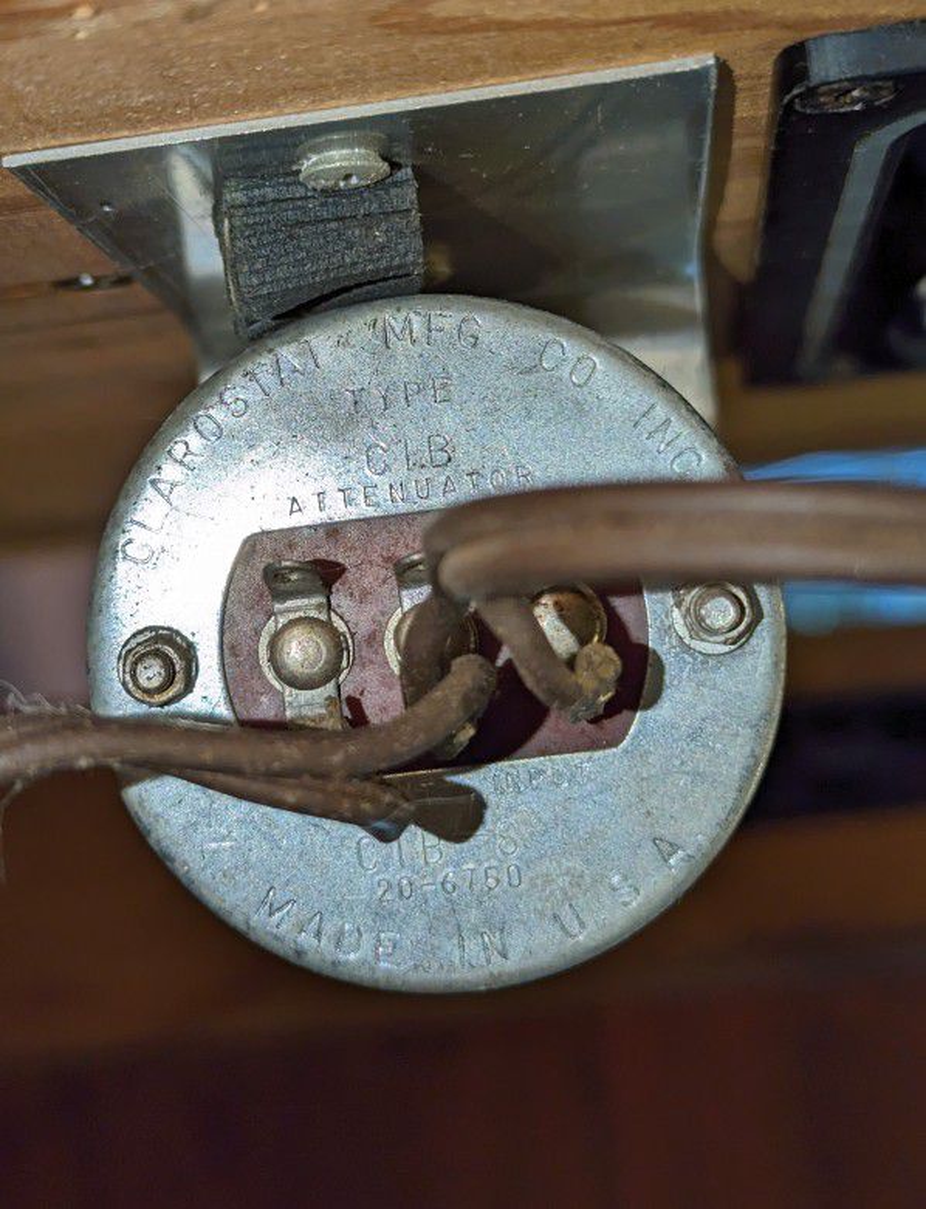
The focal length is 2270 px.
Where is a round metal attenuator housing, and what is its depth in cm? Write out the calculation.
Pixel: (394, 462)
Edges: (319, 313), (555, 969)
Size in pixels = √((555 − 319)² + (969 − 313)²) = 697 px
Actual size ≈ 5.9 cm
Distance from the camera = focal length × actual size / size in pixels = 2270 × 5.9 / 697 = 19.2 cm
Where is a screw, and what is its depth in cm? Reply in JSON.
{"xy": [846, 96], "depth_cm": 18.9}
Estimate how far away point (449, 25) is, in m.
0.176
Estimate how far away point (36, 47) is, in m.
0.175
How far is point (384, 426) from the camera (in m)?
0.194
